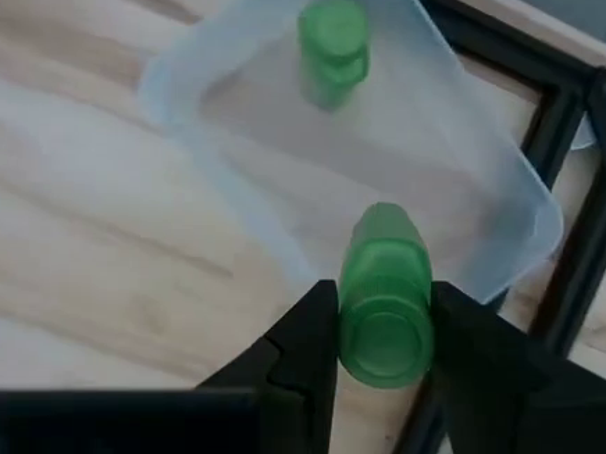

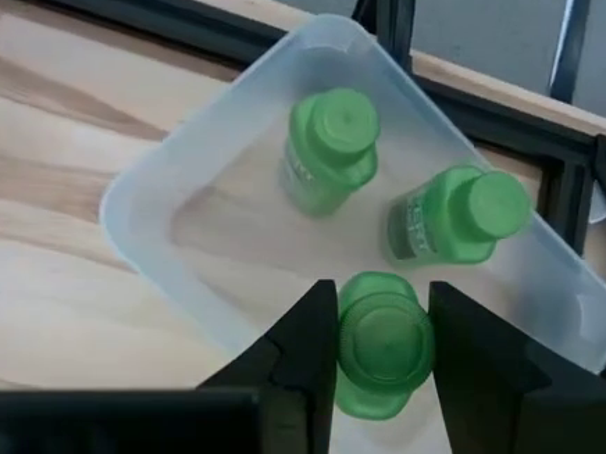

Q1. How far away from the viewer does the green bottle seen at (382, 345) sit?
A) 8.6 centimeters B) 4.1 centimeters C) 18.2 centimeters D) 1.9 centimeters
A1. A) 8.6 centimeters

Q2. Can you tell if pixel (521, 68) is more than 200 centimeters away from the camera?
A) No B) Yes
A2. A) No

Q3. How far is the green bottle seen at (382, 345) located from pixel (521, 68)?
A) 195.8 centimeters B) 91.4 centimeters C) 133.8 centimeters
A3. C) 133.8 centimeters

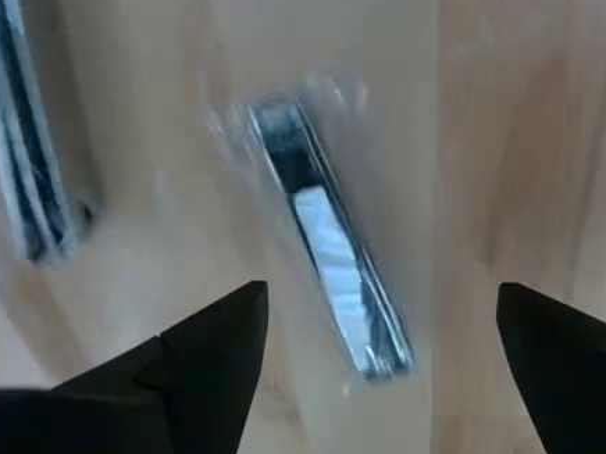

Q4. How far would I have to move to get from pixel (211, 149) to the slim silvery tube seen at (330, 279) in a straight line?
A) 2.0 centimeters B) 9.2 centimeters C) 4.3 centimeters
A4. C) 4.3 centimeters

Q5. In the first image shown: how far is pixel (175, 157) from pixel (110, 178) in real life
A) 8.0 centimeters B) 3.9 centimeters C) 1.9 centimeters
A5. B) 3.9 centimeters

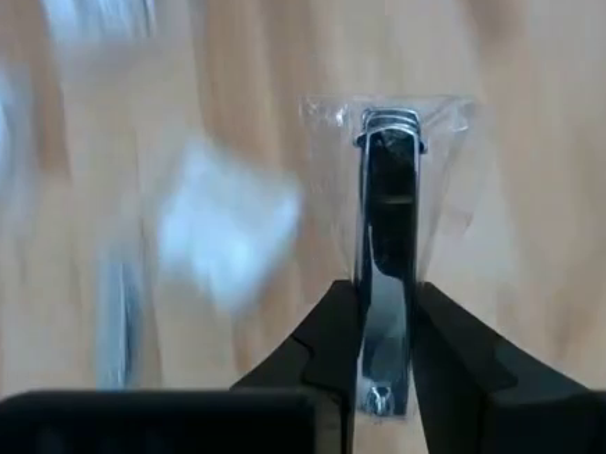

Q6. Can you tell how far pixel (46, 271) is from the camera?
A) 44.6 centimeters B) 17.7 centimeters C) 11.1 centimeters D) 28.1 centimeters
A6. D) 28.1 centimeters

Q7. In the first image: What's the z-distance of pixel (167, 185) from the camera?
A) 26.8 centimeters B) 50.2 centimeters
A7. A) 26.8 centimeters

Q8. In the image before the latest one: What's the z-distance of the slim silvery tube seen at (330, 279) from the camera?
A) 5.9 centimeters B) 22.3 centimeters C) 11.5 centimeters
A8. C) 11.5 centimeters

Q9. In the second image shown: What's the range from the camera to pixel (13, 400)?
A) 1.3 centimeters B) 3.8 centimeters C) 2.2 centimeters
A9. B) 3.8 centimeters

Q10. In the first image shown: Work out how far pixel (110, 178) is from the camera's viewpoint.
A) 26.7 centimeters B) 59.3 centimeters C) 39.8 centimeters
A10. A) 26.7 centimeters

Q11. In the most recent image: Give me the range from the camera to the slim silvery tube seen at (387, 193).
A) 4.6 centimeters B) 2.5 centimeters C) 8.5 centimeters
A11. C) 8.5 centimeters

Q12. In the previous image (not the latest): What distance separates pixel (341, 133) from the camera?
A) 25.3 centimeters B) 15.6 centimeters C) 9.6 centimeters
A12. C) 9.6 centimeters

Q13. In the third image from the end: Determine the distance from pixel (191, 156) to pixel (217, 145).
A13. 1.4 centimeters

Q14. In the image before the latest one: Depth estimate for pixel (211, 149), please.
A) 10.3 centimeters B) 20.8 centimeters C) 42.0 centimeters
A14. A) 10.3 centimeters

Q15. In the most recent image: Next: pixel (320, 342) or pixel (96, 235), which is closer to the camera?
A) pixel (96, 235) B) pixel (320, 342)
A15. B) pixel (320, 342)

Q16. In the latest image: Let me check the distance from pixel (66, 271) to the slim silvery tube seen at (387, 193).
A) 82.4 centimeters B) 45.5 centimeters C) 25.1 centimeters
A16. C) 25.1 centimeters

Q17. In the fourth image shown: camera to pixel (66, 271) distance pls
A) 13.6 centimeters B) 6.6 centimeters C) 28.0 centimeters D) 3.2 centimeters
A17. C) 28.0 centimeters

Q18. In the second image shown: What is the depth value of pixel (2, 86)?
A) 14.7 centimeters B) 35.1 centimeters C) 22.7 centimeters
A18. C) 22.7 centimeters

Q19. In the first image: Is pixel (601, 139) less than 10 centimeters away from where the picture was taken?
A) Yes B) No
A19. B) No

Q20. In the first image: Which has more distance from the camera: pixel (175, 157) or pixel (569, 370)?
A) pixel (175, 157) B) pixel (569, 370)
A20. A) pixel (175, 157)

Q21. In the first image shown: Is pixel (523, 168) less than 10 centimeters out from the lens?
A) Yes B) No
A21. B) No

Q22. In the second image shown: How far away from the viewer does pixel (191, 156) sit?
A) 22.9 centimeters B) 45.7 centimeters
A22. A) 22.9 centimeters

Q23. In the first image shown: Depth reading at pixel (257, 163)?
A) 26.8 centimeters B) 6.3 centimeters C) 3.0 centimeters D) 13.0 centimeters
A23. A) 26.8 centimeters

